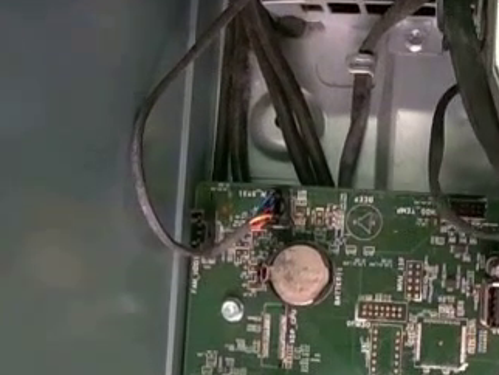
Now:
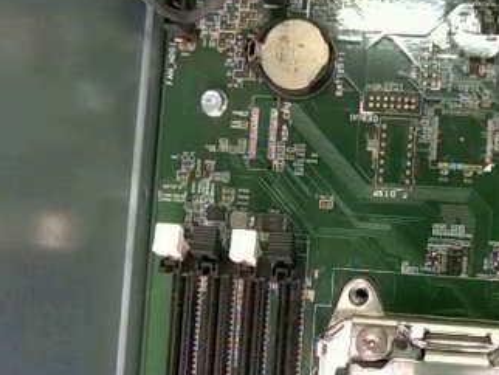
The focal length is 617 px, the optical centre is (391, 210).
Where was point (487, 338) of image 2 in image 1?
out of view
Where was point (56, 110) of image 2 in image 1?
[110, 366]
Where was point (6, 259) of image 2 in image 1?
out of view
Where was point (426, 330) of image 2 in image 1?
out of view
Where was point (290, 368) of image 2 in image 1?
out of view
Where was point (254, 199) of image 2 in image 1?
out of view
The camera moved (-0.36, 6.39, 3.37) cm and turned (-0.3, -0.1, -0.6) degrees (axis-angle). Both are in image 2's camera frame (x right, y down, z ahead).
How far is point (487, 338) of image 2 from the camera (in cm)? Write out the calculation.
In image 1: out of view, so can't triangulate
Estimated depth ~ 16.5 cm
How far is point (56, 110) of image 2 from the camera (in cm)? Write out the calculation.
In image 1: (110, 366)
Lens distortion: small
With the camera's turn undone = (110, 366) rotated by (0.3, 0.1, 0.6) degrees = (110, 360)
Shift in y = 360 - 110 = 250 px
Pixels from centre = 360 - 210 = 150 px
Depth = (focal length * move down - pixels from centre * move ahead) / shift = (617 * 6.39 - 150 * 3.37) / 250 = (3942.63 - 505.5) / 250 = 3437.13 / 250 = 13.7 cm
